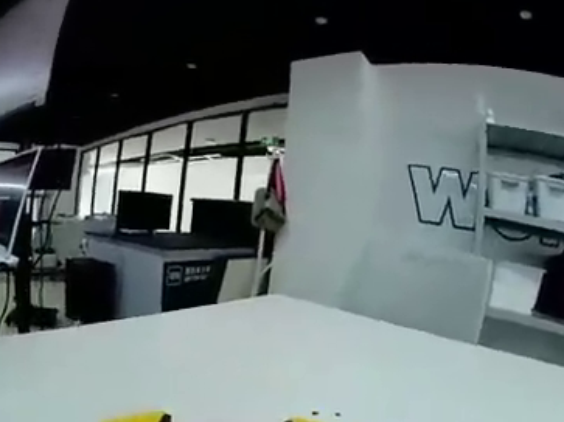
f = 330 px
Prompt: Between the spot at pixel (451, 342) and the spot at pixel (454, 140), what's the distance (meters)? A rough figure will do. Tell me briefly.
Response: Around 2.0 m.

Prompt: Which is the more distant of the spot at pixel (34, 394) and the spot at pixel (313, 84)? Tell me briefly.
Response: I'd go with the spot at pixel (313, 84).

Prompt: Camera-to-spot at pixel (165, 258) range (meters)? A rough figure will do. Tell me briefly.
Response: 2.0 m, roughly.

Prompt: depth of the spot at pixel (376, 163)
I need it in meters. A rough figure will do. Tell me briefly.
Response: The spot at pixel (376, 163) sits about 2.5 m away.

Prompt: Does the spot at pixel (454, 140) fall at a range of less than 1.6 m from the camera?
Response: No

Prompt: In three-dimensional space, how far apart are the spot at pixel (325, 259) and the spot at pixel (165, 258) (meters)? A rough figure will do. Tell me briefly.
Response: I get 1.2 m.

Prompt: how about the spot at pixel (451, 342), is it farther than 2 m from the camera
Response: No

